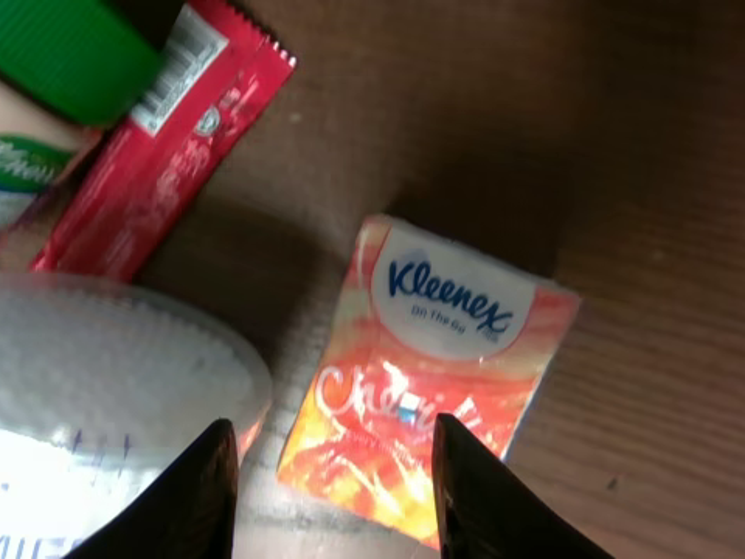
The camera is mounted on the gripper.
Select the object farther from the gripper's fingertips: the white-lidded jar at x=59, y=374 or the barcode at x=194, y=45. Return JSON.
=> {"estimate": "barcode"}
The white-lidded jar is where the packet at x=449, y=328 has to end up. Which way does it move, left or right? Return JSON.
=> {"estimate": "left"}
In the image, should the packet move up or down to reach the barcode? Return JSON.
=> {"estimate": "up"}
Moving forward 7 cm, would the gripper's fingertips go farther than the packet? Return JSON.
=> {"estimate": true}
